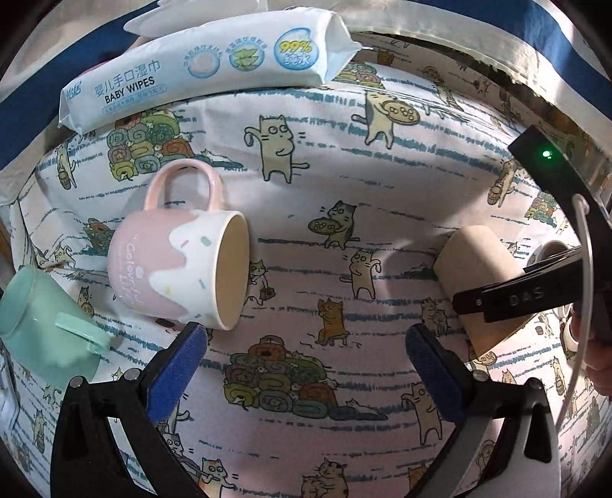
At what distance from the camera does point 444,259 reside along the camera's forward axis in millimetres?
189

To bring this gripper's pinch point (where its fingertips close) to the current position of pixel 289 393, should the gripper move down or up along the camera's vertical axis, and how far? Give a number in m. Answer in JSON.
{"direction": "down", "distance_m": 0.053}

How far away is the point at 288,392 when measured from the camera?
0.430 ft

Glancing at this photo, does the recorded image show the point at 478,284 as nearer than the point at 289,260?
Yes

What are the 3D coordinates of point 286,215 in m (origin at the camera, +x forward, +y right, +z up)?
(0.179, -0.014, 0.031)

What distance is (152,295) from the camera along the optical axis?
11.9 cm

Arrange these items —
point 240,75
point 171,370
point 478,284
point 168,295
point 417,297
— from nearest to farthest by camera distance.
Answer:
point 171,370, point 240,75, point 168,295, point 478,284, point 417,297

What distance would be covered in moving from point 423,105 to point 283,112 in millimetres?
92

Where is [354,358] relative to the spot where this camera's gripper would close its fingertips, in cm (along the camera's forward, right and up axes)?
(2.7, 3.6, -4.0)

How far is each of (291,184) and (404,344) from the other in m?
0.149

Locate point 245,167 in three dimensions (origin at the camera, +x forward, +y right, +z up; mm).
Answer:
(148, -41, 60)

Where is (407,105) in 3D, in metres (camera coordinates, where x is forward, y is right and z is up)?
(0.117, 0.065, 0.095)

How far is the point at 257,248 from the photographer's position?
20.6cm

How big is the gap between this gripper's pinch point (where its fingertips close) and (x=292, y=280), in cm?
7.4

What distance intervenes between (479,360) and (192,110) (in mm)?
291

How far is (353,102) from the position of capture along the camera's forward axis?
0.115 m

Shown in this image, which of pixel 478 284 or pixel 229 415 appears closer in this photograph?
pixel 229 415

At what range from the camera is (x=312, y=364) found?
0.151 metres

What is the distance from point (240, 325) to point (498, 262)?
214mm

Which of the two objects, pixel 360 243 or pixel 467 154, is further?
pixel 360 243

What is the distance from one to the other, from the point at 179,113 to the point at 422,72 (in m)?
0.275

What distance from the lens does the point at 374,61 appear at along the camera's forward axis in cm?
19.2

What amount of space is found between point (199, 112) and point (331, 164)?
92 millimetres

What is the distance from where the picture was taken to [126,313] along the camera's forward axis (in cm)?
15.5

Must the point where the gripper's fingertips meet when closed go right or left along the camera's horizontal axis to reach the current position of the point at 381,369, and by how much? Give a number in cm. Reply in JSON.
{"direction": "right", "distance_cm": 5.7}

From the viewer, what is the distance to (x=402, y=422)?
0.121 m

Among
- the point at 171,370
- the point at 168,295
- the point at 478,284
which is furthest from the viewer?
the point at 478,284
